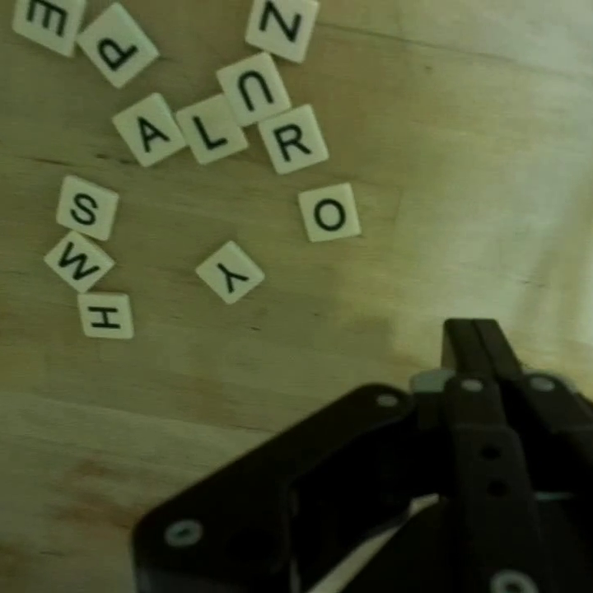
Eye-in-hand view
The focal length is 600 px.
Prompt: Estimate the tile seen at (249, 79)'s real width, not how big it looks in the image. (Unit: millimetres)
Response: Around 19mm.

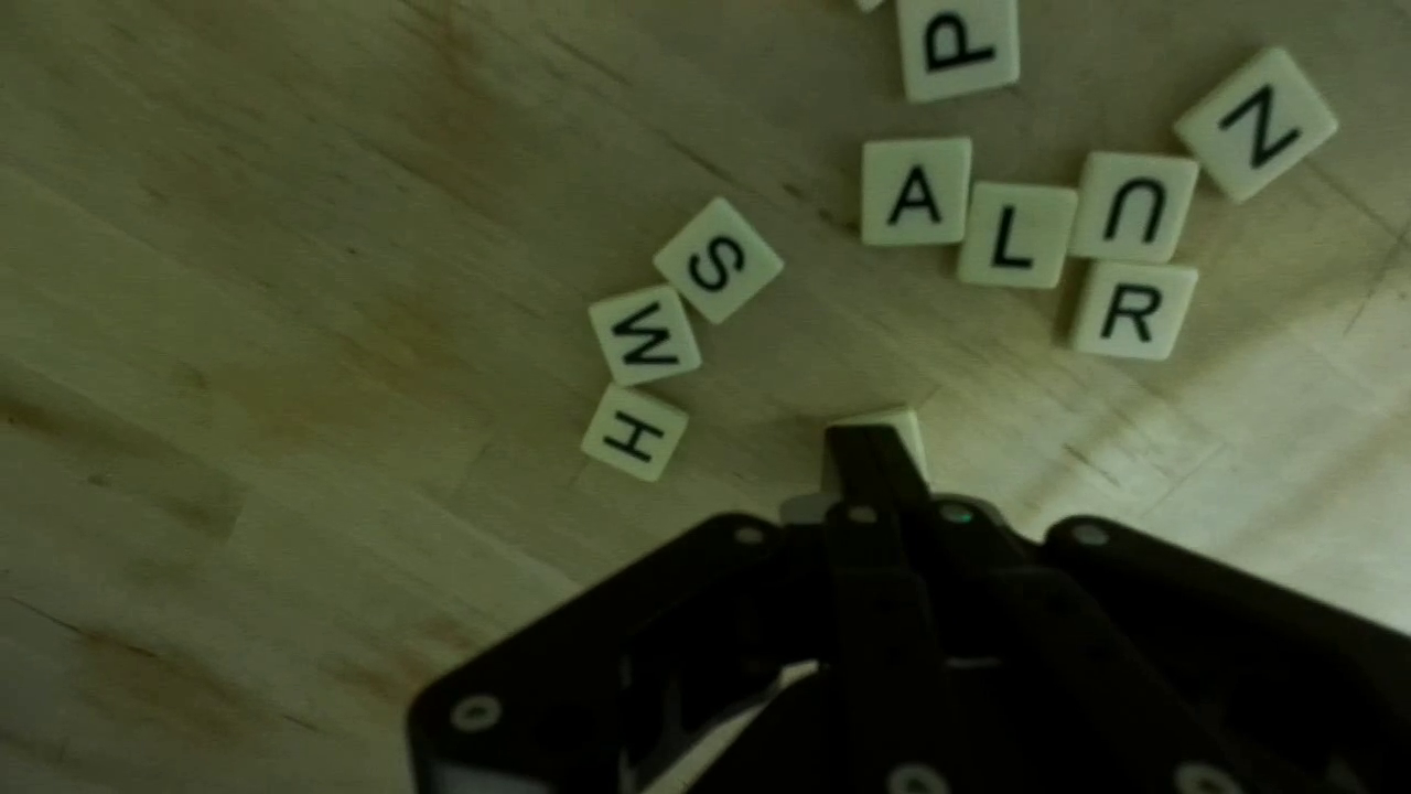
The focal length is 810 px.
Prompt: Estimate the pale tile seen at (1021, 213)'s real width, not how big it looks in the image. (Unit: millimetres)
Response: Around 19mm.

